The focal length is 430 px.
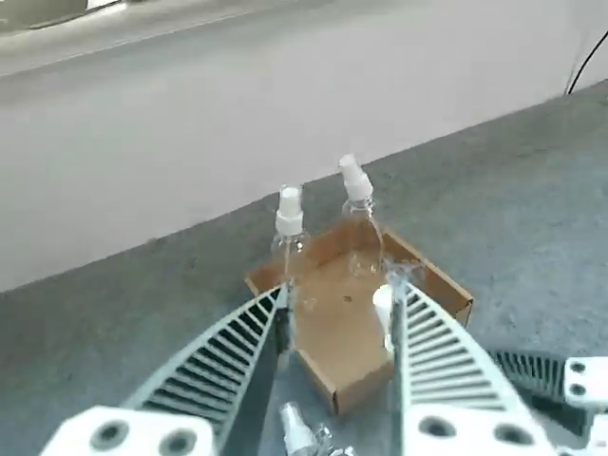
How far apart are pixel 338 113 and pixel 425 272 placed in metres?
0.24

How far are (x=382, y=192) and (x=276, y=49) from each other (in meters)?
0.22

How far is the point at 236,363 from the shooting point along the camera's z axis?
3.92 inches

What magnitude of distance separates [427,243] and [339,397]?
218mm

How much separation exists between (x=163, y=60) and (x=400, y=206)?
31.3 cm

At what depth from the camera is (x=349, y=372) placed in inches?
15.10

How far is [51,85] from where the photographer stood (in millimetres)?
404

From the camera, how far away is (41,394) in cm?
41.2

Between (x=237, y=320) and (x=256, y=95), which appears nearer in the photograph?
(x=237, y=320)

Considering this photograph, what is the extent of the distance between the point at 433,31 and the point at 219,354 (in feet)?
1.76

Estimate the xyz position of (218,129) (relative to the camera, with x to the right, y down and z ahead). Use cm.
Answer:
(-9.8, -11.3, 49.6)

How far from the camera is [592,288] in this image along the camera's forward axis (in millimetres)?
412

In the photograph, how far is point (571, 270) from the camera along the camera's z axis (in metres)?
0.43

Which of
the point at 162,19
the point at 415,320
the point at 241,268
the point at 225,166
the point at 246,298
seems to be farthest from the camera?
the point at 225,166

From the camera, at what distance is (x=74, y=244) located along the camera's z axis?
0.51 metres

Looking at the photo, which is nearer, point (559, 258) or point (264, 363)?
point (264, 363)

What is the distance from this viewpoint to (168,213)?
1.760 ft

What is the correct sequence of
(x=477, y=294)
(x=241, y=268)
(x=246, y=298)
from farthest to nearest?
(x=241, y=268)
(x=246, y=298)
(x=477, y=294)

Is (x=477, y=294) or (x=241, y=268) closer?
(x=477, y=294)

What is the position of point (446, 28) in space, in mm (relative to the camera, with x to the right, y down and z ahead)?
(177, -246, 534)

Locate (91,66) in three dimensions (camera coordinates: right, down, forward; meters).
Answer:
(-0.201, -0.152, 0.407)

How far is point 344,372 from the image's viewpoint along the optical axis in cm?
38.4

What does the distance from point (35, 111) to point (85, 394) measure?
27.3 centimetres
